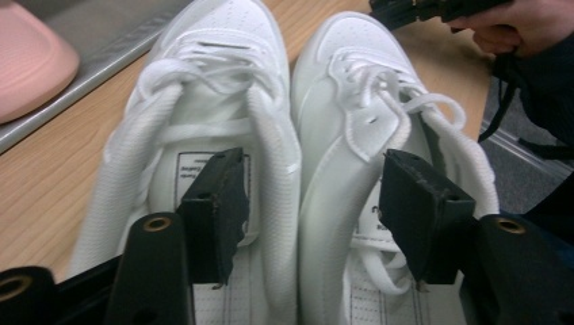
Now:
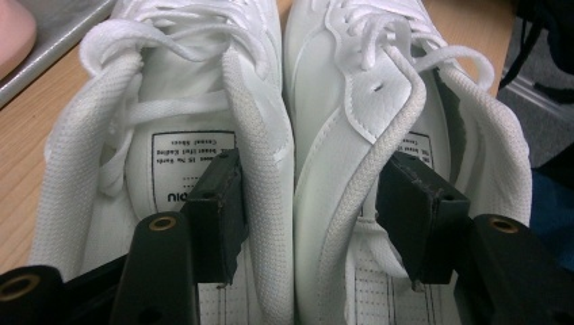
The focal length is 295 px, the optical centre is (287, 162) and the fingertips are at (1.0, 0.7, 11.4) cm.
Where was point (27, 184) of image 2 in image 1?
[51, 197]
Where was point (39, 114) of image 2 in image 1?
[70, 135]
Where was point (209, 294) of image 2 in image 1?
[204, 295]
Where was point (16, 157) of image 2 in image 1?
[45, 172]
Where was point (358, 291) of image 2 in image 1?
[353, 308]
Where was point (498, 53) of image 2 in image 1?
[477, 107]
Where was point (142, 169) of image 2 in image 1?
[166, 183]
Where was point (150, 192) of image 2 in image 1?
[172, 203]
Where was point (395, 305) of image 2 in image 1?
[387, 322]
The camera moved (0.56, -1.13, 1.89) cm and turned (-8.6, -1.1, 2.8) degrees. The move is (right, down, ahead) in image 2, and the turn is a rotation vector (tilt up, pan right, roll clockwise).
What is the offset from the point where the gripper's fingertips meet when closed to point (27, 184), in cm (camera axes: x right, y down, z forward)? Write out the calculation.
In image 1: (51, 197)
Lens distortion: small
Corrected for the turn = (51, 197) rotated by (8.6, 1.1, -2.8) degrees = (63, 163)
Shift in x = 63 - 27 = 36 px
Pixels from centre = 63 - 287 = -224 px
Depth = (focal length * move right - pixels from centre * move ahead) / shift = (295 * 0.56 - (-224) * 1.89) / 36 = (165.2 - (-423.36)) / 36 = 588.56 / 36 = 16.3 cm
Right of the camera = (x - centre x) * depth / focal length = (27 - 287) * 16.3 / 295 = -14.4 cm
Down from the camera = (y - centre y) * depth / focal length = (184 - 162) * 16.3 / 295 = 1.2 cm
From the fingertips = (right, down, depth) - fingertips = (-14.4, 1.2, 16.3) - (1.0, 0.7, 11.4) = (-15.4, 0.5, 4.9) cm
If I closed now, would that point be between the fingertips? no
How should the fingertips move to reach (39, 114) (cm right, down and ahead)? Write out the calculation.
In image 1: (70, 135)
Lens distortion: small
Corrected for the turn = (70, 135) rotated by (8.6, 1.1, -2.8) degrees = (72, 101)
Shift in x = 72 - 39 = 33 px
Pixels from centre = 72 - 287 = -215 px
Depth = (focal length * move right - pixels from centre * move ahead) / shift = (295 * 0.56 - (-215) * 1.89) / 33 = (165.2 - (-406.35)) / 33 = 571.55 / 33 = 17.3 cm
Right of the camera ≈ -14.7 cm
Down from the camera ≈ -2.9 cm
From the fingertips = (right, down, depth) - fingertips = (-14.7, -2.9, 17.3) - (1.0, 0.7, 11.4) = (-15.7, -3.6, 5.9) cm
If I closed now, would that point be between the fingertips? no
